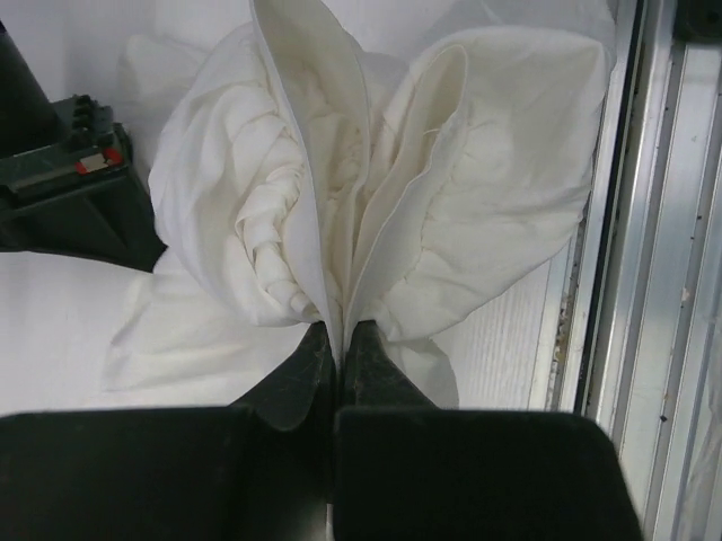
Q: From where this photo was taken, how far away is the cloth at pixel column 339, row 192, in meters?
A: About 0.147 m
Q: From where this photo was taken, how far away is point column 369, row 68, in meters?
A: About 0.265 m
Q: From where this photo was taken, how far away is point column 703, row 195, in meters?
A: About 0.266 m
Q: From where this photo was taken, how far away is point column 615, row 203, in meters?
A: About 0.274 m
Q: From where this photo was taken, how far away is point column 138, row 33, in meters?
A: About 0.284 m
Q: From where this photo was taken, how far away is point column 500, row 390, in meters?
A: About 0.284 m
